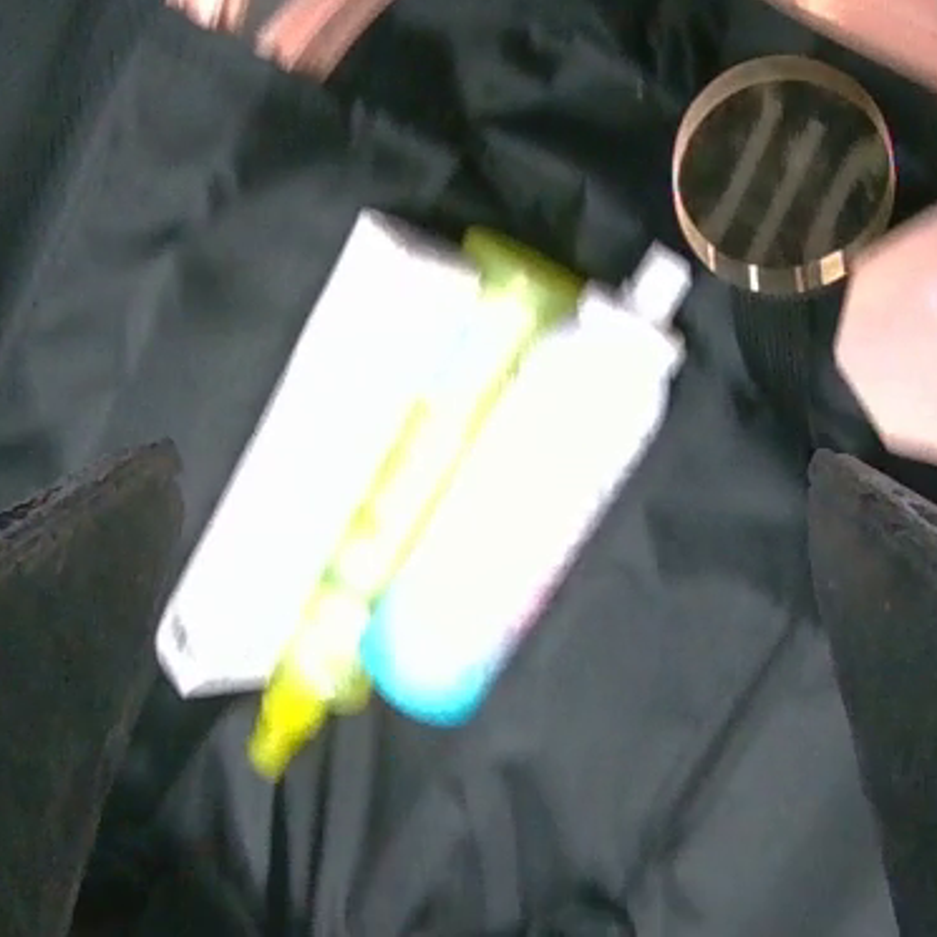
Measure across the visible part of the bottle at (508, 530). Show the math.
True size ≈ 16.2 cm
Opposite edges: (401, 708), (674, 258)
Size in the image = √((674 − 401)² + (708 − 258)²) = 526 px
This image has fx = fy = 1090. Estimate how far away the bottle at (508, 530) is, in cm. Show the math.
Depth = focal length × true size / size in the image = 1090 × 16.2 / 526 = 33.6 cm
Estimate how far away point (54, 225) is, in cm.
29.1
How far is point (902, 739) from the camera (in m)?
0.11
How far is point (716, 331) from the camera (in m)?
0.33
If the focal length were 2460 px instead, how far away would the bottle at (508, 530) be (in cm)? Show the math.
Depth = focal length × true size / size in the image = 2460 × 16.2 / 526 = 75.8 cm
